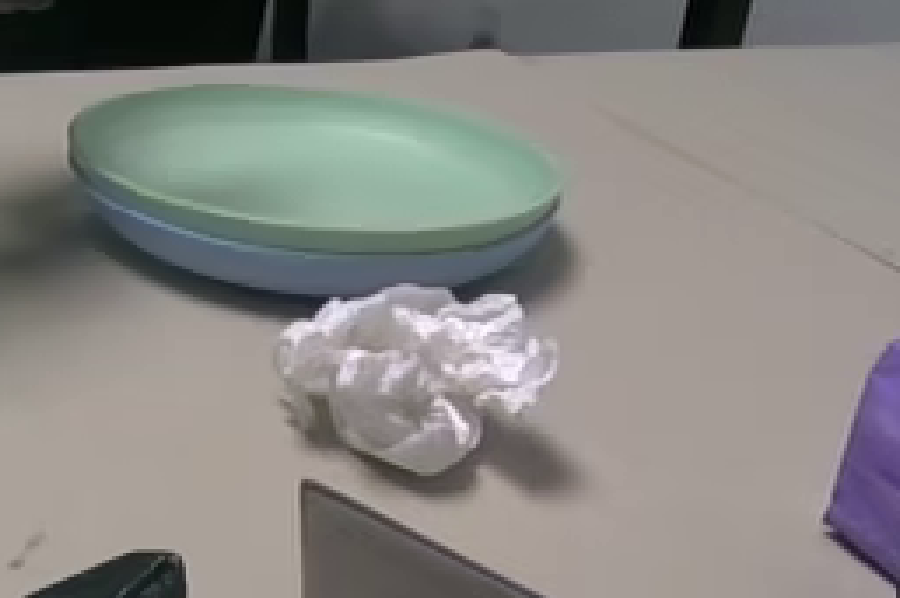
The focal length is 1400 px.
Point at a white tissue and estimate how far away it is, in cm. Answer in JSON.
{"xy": [411, 368], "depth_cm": 38.6}
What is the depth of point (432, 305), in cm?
41.3
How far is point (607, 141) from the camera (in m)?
0.711
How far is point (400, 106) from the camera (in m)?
0.617
